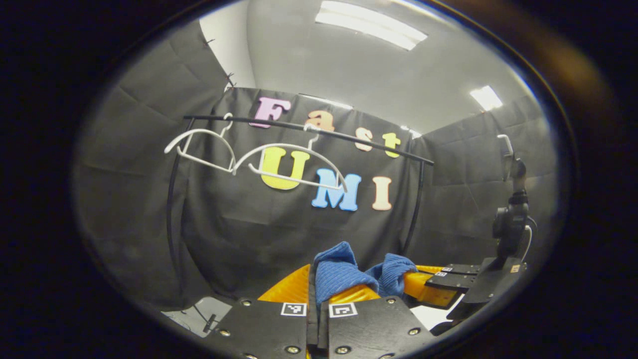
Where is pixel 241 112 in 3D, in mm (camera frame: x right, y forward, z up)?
(-647, 1112, 657)

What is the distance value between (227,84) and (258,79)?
1.79 m

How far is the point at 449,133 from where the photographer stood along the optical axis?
1.11 metres

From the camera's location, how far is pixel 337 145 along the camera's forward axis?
1190 mm

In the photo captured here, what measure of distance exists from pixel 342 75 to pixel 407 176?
6.952 feet

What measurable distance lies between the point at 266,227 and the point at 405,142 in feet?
4.51

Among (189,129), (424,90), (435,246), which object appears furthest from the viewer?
(424,90)

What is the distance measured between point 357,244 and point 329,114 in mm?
1252

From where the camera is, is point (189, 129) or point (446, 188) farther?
point (446, 188)

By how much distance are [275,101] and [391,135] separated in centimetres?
107.4

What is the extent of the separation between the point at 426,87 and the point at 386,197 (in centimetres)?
219.5

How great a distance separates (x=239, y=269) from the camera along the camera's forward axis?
0.88 metres

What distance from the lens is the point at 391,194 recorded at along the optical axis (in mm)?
1151

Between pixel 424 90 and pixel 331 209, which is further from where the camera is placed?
pixel 424 90

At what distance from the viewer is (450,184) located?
953 mm

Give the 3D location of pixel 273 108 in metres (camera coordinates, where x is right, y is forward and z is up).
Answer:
(-0.387, 1.214, 0.718)

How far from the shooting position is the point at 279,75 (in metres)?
2.24

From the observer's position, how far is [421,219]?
1064 millimetres

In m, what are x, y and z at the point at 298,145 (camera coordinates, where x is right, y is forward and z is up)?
(-0.150, 1.181, 0.311)

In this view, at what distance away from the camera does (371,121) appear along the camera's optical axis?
131.6 cm

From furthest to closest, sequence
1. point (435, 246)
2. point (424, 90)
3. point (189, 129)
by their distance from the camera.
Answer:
point (424, 90)
point (435, 246)
point (189, 129)

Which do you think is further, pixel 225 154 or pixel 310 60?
pixel 310 60

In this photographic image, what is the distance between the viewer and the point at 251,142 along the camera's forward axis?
1.09 metres
